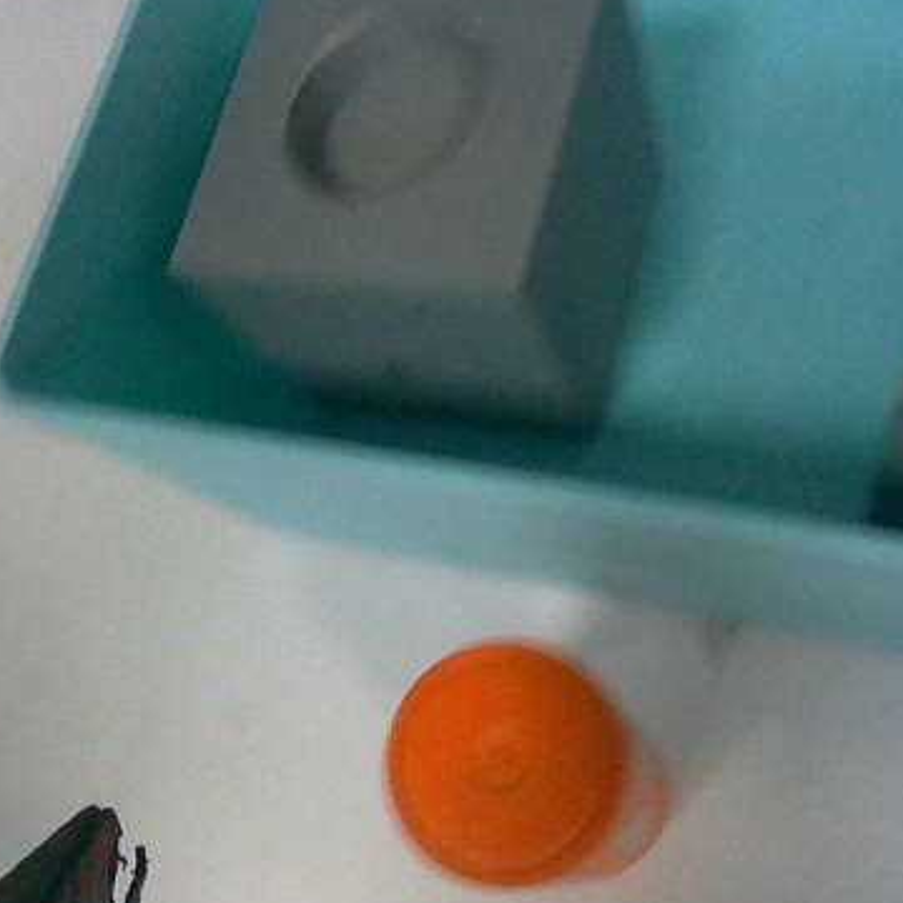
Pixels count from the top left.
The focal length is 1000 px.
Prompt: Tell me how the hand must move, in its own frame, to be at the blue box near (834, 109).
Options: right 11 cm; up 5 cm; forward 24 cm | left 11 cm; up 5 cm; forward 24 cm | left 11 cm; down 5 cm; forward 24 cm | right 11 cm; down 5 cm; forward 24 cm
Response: right 11 cm; up 5 cm; forward 24 cm

